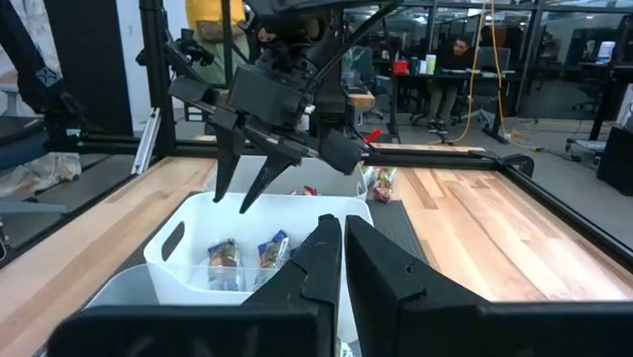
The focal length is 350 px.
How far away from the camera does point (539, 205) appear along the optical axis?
583 mm

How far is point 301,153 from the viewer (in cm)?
31.0

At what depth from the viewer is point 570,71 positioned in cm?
420.7

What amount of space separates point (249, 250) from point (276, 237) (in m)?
0.038

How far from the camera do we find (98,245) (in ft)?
1.406

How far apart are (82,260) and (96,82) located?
3.111 metres

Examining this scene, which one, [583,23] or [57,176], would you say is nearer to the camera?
[57,176]

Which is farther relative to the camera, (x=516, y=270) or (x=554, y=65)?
(x=554, y=65)

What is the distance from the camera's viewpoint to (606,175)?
295.8 centimetres

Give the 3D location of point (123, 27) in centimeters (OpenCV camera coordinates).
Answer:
(-167.6, -131.5, 298.8)

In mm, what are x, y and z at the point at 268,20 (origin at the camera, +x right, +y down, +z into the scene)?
(-36, -119, 260)

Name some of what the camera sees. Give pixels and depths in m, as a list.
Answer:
- table (437,232): 0.485 m

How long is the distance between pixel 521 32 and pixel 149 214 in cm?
467.3

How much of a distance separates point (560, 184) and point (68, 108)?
3.391m

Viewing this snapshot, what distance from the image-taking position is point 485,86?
423.4 cm

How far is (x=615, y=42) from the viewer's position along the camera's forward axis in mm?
3099

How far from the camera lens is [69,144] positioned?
774 millimetres

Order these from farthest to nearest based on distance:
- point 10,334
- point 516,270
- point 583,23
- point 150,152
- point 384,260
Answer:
point 583,23
point 150,152
point 516,270
point 10,334
point 384,260
